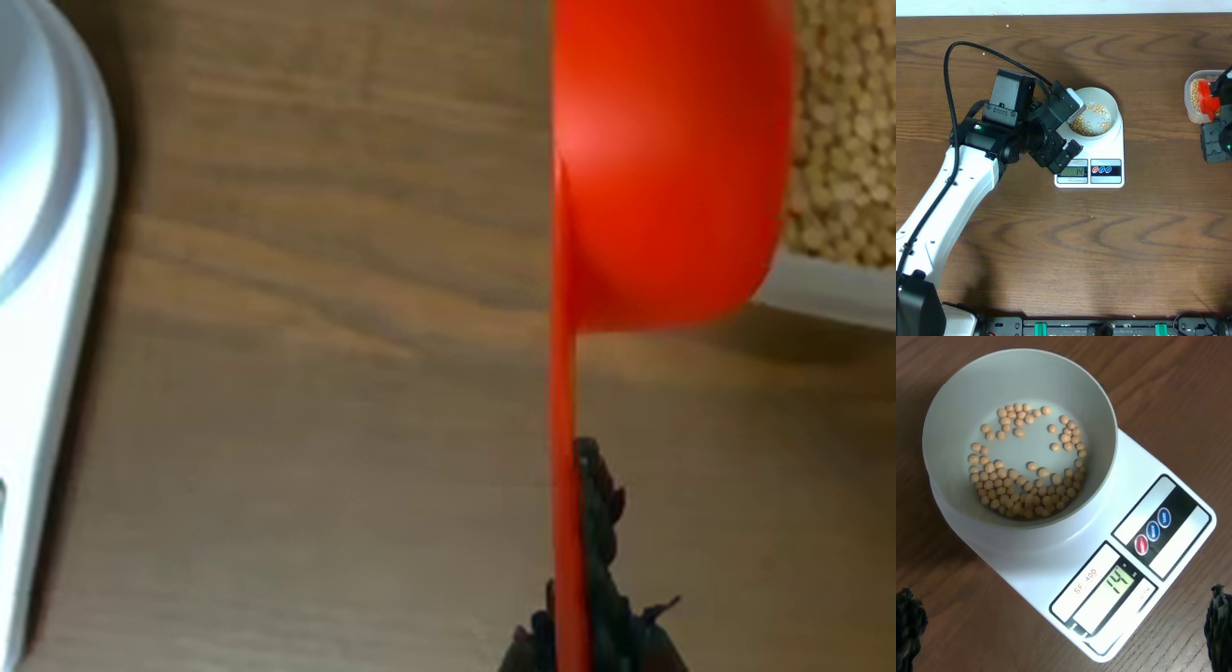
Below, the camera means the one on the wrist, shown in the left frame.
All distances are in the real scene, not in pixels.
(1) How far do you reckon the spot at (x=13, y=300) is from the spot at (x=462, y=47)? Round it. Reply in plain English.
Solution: Straight-line distance, the spot at (x=13, y=300) to the spot at (x=462, y=47): 6 inches.
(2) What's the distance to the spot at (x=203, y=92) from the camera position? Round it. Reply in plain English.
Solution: The spot at (x=203, y=92) appears at a camera distance of 13 inches.
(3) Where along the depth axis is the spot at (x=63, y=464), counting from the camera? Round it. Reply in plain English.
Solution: The z-distance from the camera to the spot at (x=63, y=464) is 12 inches.
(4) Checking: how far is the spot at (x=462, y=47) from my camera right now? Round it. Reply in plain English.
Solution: The spot at (x=462, y=47) appears at a camera distance of 13 inches.
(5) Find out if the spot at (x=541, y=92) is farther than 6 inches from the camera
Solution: Yes
